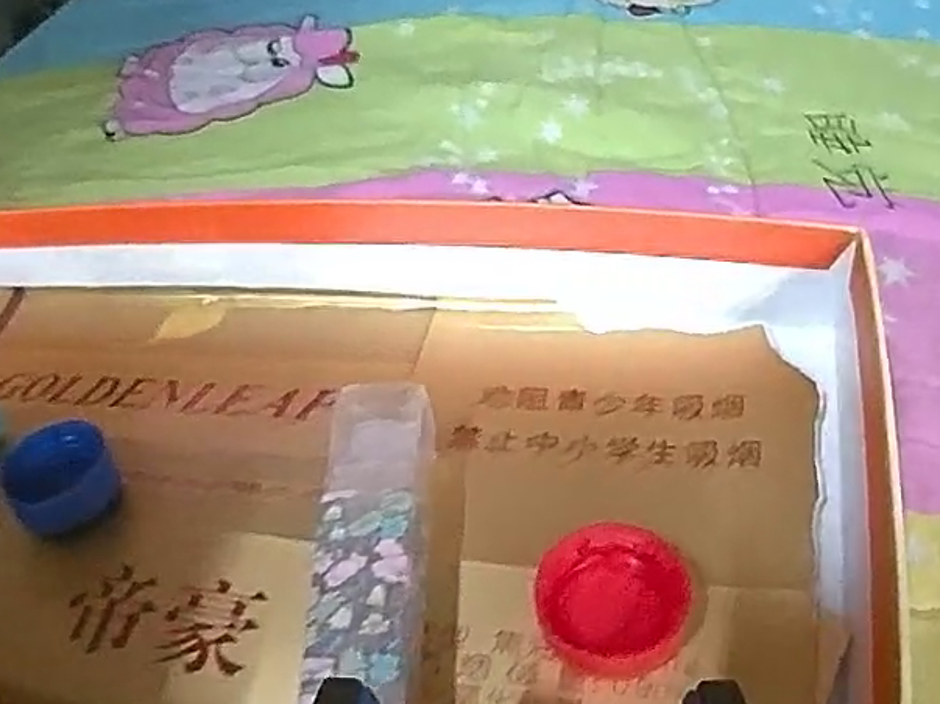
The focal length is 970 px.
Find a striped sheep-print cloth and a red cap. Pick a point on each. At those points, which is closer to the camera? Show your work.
Striped sheep-print cloth: pixel (713, 92), depth ≈ 33.3 cm
Red cap: pixel (614, 598), depth ≈ 18.5 cm
Comparison: 18.5 < 33.3
Closer to the camera: red cap
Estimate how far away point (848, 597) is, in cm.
18.4
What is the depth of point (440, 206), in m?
0.24
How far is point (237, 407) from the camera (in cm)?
24.0
